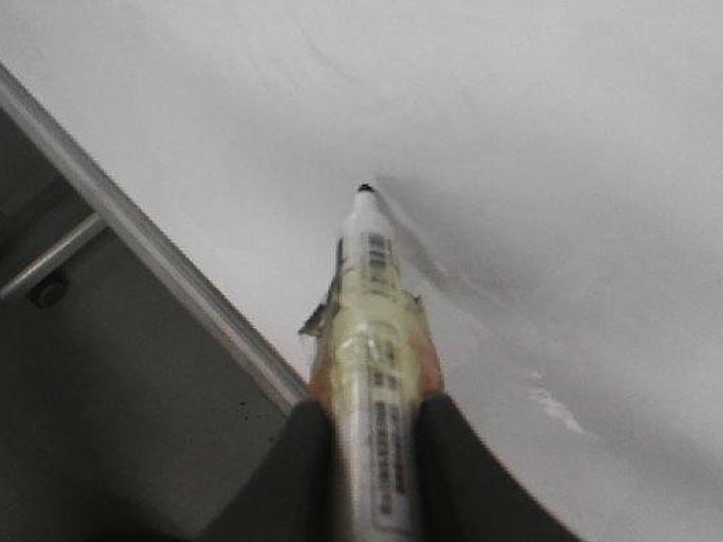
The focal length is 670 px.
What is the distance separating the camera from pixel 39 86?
0.957ft

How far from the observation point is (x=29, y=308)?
1207 millimetres

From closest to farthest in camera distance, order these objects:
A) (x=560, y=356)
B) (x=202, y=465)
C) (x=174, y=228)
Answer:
1. (x=560, y=356)
2. (x=174, y=228)
3. (x=202, y=465)

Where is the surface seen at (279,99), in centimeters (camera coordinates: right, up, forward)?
(-2.4, 5.1, 20.0)

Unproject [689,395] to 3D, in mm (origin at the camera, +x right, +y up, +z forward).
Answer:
(72, -27, 148)

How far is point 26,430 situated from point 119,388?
160 mm

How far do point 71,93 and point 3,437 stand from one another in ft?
3.39

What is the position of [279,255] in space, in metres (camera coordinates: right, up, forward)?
(-0.028, 0.005, 0.229)

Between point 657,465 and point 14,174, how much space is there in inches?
43.44

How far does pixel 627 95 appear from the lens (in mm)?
134

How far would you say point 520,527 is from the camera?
75mm

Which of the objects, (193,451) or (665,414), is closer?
(665,414)

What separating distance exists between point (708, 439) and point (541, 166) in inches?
2.78

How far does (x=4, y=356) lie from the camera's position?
46.48 inches

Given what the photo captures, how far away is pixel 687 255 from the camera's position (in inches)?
5.37

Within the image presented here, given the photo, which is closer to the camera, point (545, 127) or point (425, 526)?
point (425, 526)

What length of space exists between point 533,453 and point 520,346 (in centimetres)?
3.3

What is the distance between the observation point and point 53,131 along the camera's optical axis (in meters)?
0.30

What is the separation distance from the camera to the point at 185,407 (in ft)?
3.68

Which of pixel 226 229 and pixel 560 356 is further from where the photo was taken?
pixel 226 229

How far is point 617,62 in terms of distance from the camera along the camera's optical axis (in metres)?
0.13

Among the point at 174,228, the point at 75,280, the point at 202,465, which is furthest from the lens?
the point at 75,280

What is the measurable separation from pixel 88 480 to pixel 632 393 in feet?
3.62
